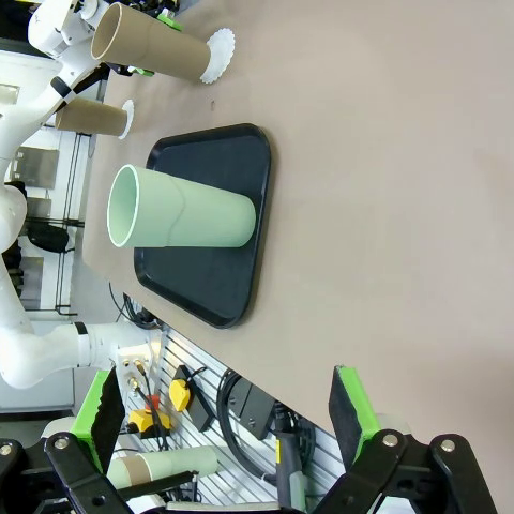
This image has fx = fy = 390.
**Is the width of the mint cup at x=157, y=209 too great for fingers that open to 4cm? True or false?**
true

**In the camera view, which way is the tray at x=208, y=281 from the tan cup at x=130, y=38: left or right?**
right

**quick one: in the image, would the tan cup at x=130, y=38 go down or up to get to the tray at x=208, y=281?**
down

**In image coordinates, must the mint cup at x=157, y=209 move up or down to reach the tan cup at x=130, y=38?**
up

